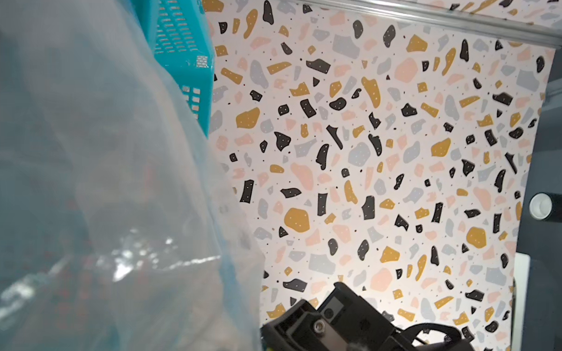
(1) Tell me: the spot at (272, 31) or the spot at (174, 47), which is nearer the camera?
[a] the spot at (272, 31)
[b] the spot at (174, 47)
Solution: b
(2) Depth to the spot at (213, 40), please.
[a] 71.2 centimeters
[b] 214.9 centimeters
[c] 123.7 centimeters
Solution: a
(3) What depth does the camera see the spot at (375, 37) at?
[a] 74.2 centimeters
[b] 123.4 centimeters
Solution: a
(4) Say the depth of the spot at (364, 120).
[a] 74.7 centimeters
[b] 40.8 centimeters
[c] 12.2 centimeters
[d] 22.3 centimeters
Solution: a
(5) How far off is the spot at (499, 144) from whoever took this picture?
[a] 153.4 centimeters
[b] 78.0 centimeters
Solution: b
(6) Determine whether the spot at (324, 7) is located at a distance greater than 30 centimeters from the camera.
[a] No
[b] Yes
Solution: b
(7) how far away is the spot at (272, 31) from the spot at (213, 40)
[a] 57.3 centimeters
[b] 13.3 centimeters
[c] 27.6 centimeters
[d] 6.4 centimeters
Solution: b
